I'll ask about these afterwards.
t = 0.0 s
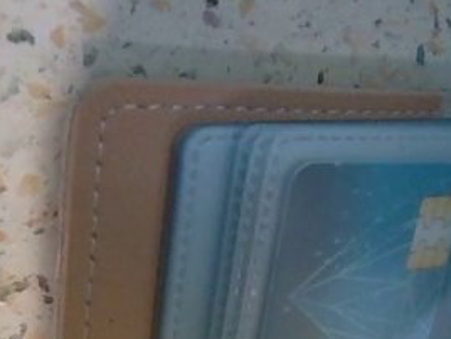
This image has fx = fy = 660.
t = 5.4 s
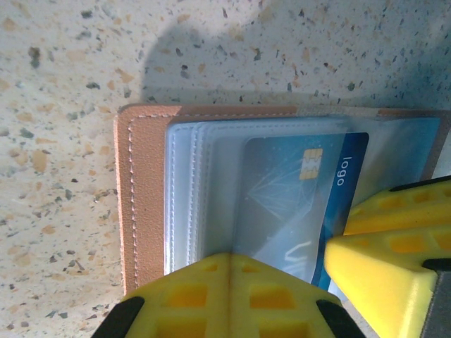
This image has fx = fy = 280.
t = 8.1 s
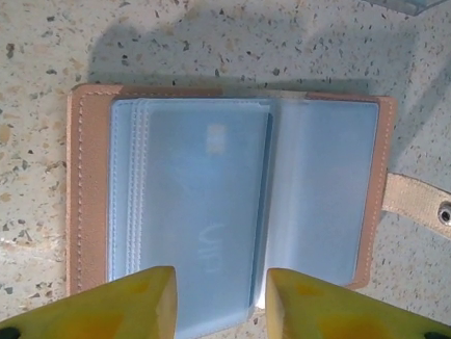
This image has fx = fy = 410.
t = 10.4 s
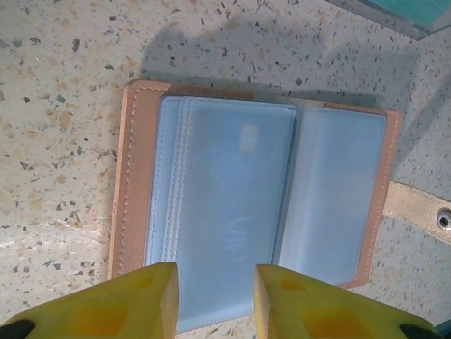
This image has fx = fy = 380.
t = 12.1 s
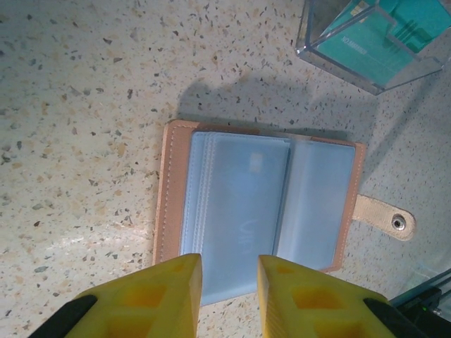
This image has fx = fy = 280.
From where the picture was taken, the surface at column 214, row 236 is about 15 cm away.
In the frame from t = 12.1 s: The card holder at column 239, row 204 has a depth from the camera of 15 cm.
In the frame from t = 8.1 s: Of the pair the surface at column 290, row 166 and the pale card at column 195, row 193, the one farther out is the surface at column 290, row 166.
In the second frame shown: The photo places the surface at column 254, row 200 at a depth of 9 cm.
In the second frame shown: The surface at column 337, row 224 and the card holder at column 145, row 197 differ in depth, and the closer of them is the card holder at column 145, row 197.
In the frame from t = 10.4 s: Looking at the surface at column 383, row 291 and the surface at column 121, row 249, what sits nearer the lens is the surface at column 121, row 249.
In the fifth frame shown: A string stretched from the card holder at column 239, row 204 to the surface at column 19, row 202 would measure 10 cm.
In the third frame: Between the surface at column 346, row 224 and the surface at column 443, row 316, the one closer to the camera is the surface at column 346, row 224.
